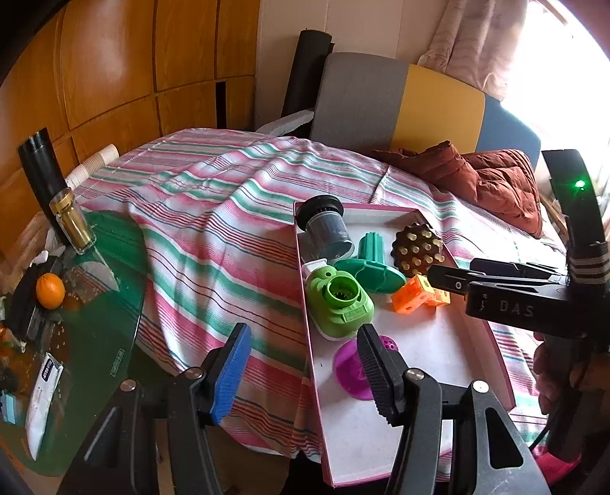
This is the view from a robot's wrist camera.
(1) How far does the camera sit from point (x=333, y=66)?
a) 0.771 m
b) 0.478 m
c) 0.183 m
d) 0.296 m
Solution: a) 0.771 m
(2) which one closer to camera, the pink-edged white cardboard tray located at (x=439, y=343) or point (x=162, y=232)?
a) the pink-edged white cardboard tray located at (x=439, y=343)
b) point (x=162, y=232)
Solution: a) the pink-edged white cardboard tray located at (x=439, y=343)
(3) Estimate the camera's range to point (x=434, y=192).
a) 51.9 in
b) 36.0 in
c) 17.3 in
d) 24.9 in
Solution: c) 17.3 in
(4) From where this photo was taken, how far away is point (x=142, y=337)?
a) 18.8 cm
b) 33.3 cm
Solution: a) 18.8 cm
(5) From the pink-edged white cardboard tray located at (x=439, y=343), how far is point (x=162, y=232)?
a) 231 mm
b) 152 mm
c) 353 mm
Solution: c) 353 mm
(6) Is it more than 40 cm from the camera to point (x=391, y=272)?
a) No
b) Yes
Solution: a) No
